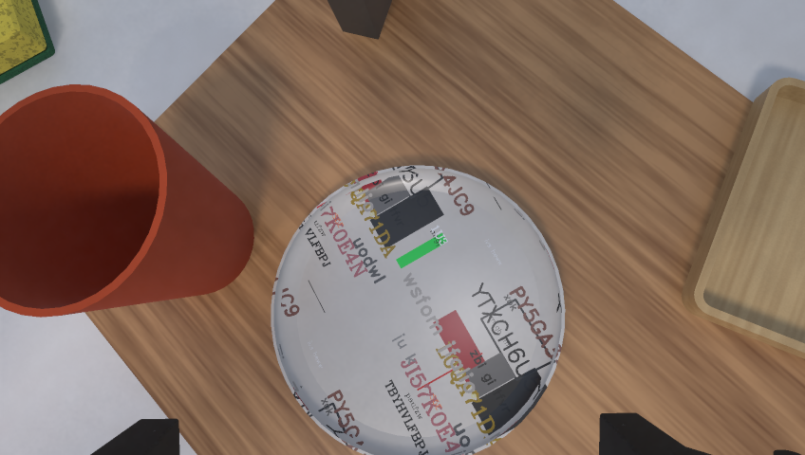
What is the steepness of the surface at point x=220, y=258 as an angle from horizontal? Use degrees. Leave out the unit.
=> 83
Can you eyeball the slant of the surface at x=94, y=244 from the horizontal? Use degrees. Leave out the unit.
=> 82
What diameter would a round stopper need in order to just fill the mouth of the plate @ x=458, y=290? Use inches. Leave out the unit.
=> 5.7
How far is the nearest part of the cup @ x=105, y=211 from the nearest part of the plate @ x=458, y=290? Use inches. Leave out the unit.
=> 0.8
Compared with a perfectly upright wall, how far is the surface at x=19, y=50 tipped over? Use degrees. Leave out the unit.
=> 0
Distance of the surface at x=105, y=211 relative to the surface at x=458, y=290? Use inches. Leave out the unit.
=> 7.2
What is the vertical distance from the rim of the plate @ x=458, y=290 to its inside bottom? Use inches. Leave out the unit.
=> 0.4
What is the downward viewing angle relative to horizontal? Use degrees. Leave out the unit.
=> 77
